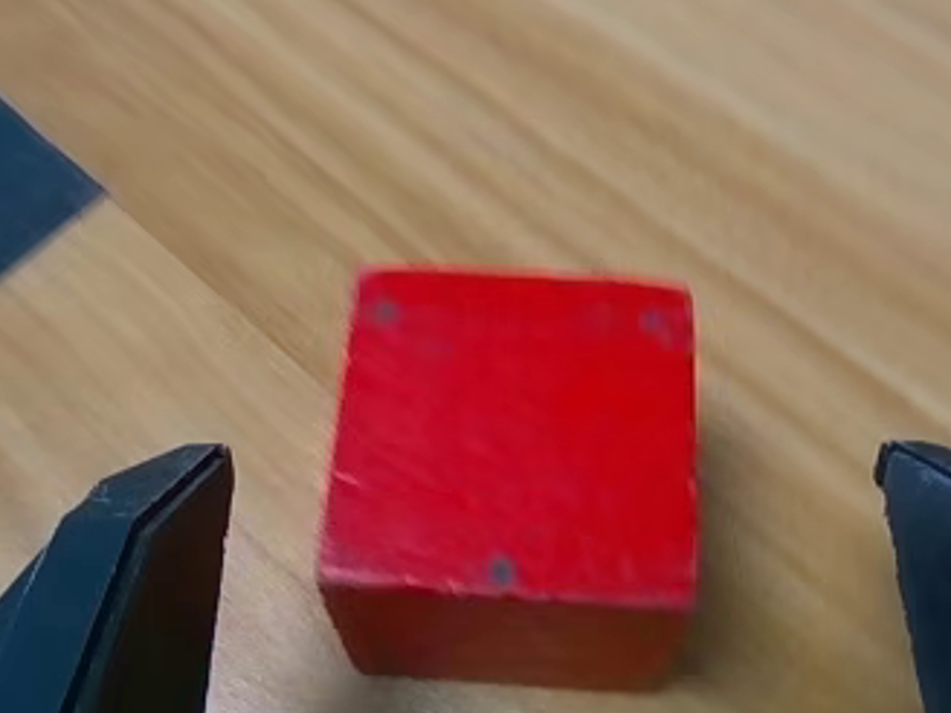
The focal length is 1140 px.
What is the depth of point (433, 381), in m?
0.123
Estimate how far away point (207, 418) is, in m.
0.166
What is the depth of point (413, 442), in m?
0.120
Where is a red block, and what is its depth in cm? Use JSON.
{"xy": [517, 476], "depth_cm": 11.8}
